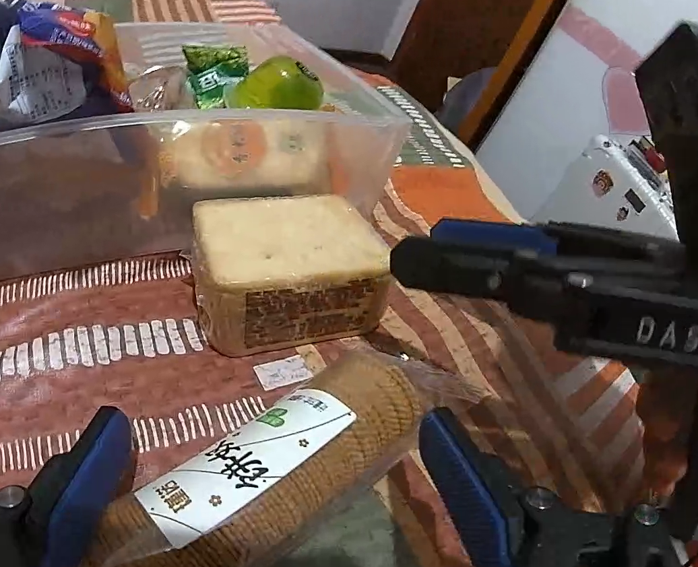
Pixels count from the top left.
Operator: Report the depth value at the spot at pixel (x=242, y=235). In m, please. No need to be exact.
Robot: Roughly 0.15 m
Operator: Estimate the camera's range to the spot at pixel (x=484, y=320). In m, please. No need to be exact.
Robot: Roughly 0.21 m
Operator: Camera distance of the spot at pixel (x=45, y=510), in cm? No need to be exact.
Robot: Roughly 5 cm
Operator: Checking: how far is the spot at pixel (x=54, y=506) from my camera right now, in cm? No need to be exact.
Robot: Roughly 6 cm
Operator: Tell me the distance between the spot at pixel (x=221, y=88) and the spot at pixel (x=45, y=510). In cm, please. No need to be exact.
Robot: Roughly 23 cm
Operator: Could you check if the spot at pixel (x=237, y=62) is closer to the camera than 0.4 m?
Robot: Yep
